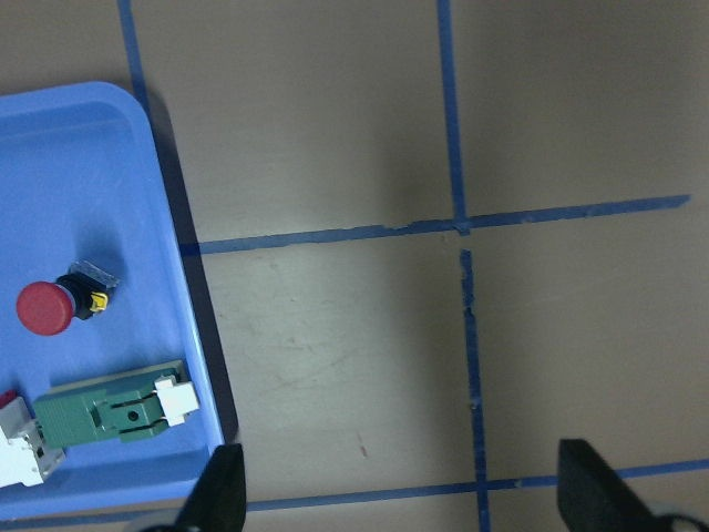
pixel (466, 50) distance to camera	39.0 cm
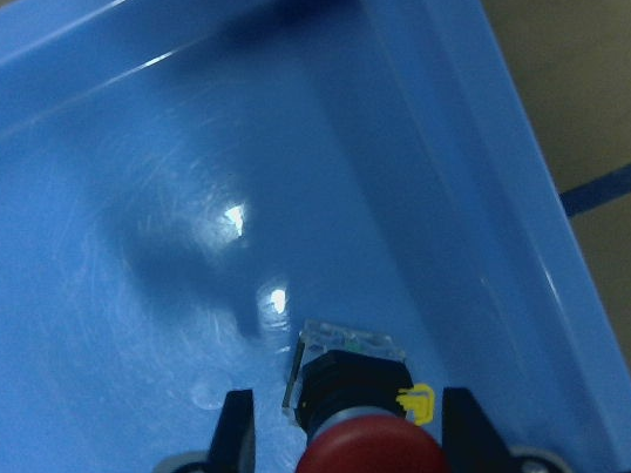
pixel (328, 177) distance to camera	19.0 cm
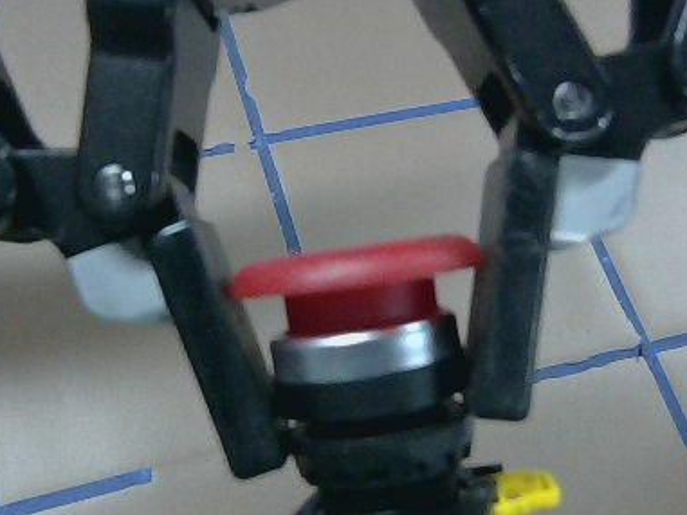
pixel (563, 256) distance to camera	66.2 cm
